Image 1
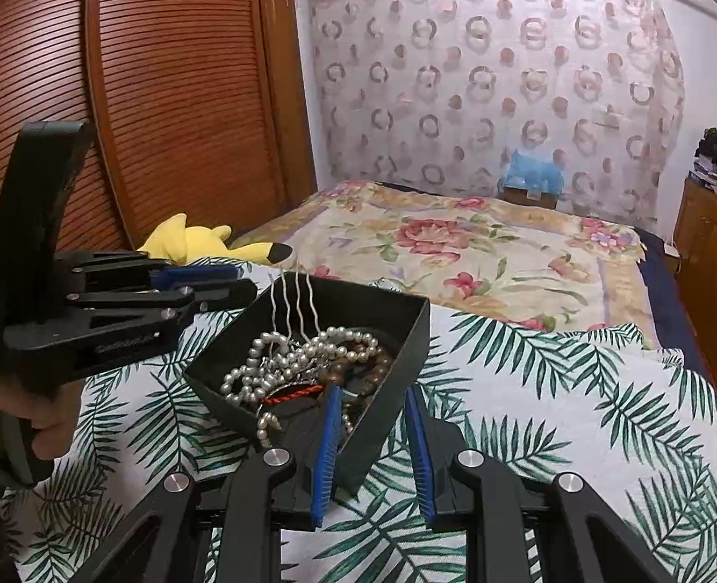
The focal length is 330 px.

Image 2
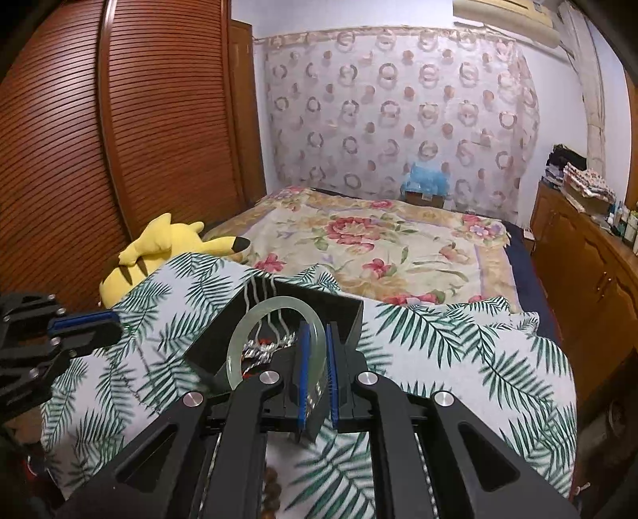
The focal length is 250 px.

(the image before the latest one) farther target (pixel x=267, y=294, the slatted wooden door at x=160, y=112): slatted wooden door at x=160, y=112
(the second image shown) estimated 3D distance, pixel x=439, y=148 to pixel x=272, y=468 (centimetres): 204.3
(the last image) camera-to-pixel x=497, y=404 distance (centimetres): 16.7
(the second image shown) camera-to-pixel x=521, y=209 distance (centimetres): 144.4
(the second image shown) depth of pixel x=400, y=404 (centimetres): 6.5
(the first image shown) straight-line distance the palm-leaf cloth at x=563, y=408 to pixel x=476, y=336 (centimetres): 9.7
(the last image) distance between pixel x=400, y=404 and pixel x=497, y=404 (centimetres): 20.5
